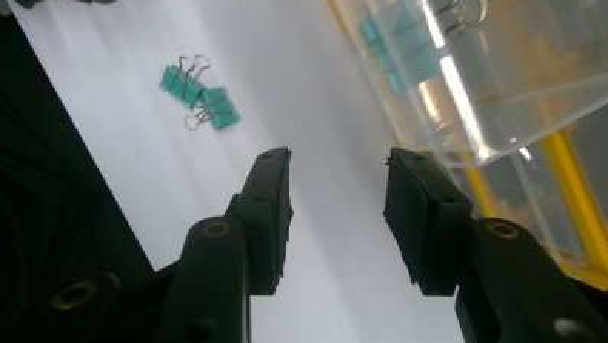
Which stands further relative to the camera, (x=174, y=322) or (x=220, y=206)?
(x=220, y=206)

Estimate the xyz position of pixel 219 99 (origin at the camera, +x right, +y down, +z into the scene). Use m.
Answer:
(-0.093, -0.080, 0.369)

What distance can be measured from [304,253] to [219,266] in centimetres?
34.8

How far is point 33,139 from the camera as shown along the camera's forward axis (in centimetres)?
43.2

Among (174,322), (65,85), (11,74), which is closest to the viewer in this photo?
(174,322)

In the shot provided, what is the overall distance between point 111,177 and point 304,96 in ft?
0.760

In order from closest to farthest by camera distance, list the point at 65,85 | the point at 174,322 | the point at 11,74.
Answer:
the point at 174,322 < the point at 65,85 < the point at 11,74

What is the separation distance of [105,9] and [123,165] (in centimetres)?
16.8

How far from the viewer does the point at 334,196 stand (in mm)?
401

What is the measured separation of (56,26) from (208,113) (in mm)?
180

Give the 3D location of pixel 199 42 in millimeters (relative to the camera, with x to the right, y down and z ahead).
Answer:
(-117, -144, 373)

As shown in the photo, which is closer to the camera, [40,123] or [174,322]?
[174,322]

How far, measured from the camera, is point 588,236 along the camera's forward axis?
0.200 m

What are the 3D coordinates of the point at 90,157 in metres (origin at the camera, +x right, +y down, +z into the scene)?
(-0.287, -0.019, 0.453)

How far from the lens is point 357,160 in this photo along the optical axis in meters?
0.401

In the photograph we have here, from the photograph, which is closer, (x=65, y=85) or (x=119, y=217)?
(x=65, y=85)

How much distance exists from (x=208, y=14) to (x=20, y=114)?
274mm

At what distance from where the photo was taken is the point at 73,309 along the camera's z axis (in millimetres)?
55

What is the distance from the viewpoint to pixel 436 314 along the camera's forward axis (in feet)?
1.385

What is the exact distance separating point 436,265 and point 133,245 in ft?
1.567

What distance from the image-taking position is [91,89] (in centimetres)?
36.2

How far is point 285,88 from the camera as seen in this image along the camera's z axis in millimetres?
387

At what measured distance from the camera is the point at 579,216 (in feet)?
0.654
